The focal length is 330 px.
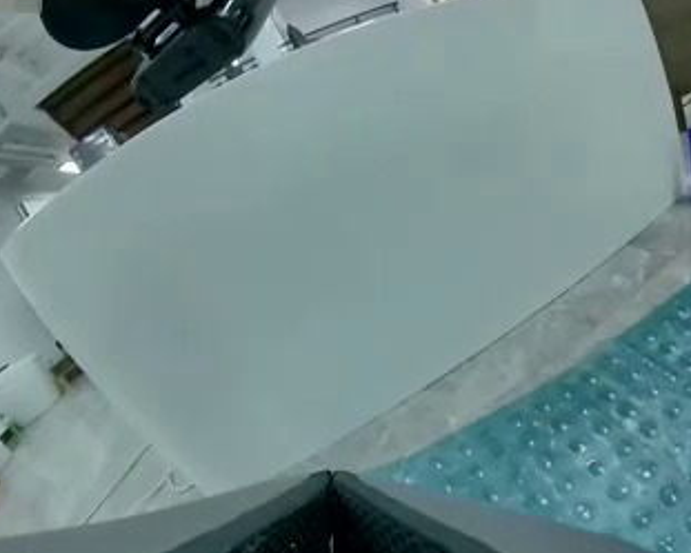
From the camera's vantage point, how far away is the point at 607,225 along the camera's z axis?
0.61 metres

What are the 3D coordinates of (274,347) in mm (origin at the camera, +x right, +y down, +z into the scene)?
(-105, 104, 478)

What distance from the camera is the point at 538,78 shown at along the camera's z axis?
0.50m

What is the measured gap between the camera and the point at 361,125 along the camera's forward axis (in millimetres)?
445

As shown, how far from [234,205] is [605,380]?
1.864ft

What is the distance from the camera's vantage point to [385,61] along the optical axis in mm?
434

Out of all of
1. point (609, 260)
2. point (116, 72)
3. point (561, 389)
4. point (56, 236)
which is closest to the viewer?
point (56, 236)

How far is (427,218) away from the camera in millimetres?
498

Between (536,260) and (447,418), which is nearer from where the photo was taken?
(447,418)

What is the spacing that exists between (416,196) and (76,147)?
3.96 meters

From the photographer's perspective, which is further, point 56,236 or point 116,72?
point 116,72

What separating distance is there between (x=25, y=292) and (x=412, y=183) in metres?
0.58

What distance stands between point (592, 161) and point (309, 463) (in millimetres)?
777

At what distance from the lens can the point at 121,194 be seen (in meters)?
0.38

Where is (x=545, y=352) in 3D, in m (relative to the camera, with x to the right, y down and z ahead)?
(0.335, 0.120, 0.504)

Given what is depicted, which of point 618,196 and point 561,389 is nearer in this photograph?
point 561,389

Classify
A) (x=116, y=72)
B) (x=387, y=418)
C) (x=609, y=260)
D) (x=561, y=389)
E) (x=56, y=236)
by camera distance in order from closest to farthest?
(x=56, y=236) → (x=561, y=389) → (x=387, y=418) → (x=609, y=260) → (x=116, y=72)

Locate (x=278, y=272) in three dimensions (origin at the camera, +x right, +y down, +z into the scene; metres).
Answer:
(-0.092, -0.007, 0.457)

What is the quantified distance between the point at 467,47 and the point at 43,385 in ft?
11.38

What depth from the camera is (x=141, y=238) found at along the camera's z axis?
399 millimetres

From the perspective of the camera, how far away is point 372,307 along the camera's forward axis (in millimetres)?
506

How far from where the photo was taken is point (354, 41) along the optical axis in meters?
0.42

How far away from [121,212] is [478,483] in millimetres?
577
